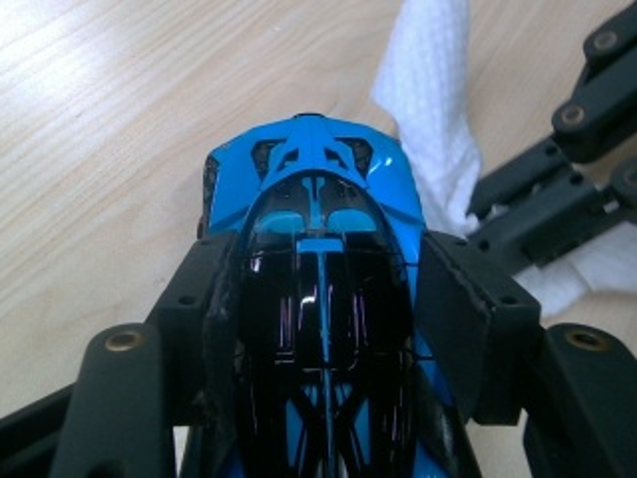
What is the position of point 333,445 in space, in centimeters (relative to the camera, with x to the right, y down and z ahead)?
(0.3, 3.8, 8.0)

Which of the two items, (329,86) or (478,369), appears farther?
(329,86)

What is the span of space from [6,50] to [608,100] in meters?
0.228

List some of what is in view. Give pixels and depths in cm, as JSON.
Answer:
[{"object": "blue toy car", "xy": [315, 210], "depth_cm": 10.8}]

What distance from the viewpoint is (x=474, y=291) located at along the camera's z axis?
0.240ft

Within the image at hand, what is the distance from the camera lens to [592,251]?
13.8 centimetres

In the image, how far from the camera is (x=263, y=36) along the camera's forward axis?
19.4cm

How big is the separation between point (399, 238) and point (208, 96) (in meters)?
0.111

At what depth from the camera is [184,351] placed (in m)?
0.069

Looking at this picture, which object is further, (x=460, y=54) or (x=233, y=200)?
(x=460, y=54)

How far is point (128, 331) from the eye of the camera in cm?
6.6

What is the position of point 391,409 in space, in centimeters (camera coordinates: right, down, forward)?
(1.4, 3.3, 8.4)

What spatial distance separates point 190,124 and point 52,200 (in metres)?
0.058

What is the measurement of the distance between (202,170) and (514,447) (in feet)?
0.428

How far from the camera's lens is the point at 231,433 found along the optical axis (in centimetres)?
8.1

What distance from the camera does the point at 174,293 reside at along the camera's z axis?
0.235 ft

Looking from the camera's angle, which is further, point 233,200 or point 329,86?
point 329,86

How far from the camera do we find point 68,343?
0.411 feet
